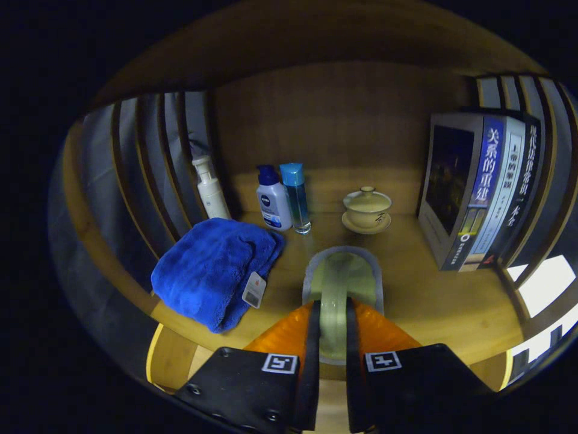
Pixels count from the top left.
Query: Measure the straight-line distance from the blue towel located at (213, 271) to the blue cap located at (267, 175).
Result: 0.20 m
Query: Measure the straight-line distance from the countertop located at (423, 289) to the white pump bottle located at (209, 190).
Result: 0.41 m
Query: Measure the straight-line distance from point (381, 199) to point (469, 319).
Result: 0.26 m
